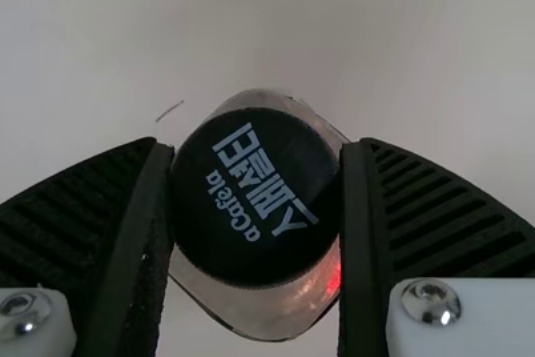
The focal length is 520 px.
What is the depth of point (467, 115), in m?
0.336
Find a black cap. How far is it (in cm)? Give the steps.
Position in the image: (254, 181)
Edges: (255, 108), (255, 287)
Apparent size = 287 − 108 = 179 px
Real size ≈ 4.0 cm
Distance from the camera = focal length × real size / apparent size = 520 × 4.0 / 179 = 11.6 cm
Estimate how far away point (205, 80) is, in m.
0.355
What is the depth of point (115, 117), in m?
0.348
